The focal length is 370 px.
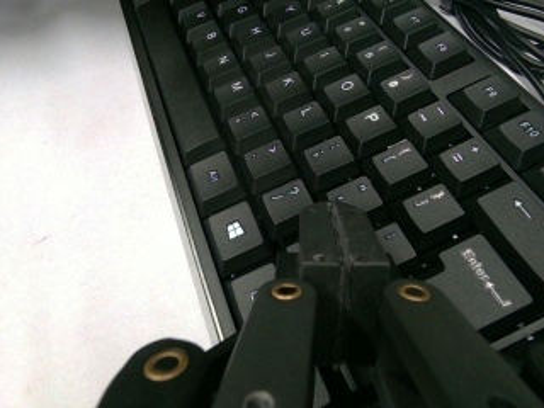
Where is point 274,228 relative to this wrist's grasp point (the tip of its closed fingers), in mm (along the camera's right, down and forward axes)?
(-14, 1, 7)

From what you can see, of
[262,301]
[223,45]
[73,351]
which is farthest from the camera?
[223,45]

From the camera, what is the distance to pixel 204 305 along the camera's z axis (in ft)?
0.422

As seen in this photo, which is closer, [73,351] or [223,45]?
[73,351]

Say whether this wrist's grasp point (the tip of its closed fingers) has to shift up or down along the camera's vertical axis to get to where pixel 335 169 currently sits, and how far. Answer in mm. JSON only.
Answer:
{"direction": "up", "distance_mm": 18}

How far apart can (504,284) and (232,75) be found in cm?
12.5

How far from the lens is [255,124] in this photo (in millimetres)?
140

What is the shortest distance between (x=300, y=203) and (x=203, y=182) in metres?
0.037

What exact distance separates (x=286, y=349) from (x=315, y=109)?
0.331ft

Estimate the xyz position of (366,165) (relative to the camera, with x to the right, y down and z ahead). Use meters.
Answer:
(0.032, -0.013, 0.124)

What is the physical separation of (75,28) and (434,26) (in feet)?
0.684

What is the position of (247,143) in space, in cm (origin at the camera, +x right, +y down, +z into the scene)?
(-0.9, -2.2, 13.8)

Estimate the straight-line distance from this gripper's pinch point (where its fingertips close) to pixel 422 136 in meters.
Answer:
0.047

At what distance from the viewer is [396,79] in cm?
13.5

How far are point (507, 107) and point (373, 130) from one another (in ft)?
0.150

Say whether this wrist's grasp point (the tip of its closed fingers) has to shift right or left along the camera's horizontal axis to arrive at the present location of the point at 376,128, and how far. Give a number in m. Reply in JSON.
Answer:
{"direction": "right", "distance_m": 0.021}

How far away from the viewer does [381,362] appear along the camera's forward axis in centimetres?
6.6

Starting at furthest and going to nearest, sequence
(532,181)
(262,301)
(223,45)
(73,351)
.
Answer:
(223,45)
(73,351)
(532,181)
(262,301)

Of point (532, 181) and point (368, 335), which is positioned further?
point (532, 181)

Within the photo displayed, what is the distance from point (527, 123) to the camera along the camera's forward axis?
114mm

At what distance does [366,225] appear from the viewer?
0.080m

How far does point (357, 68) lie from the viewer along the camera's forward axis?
147 millimetres

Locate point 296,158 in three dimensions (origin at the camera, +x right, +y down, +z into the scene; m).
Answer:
(0.009, -0.016, 0.134)

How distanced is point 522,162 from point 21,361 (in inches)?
7.10

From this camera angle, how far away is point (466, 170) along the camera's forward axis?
0.365ft

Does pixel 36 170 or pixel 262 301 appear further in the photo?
pixel 36 170

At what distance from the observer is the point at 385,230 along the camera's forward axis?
0.109m
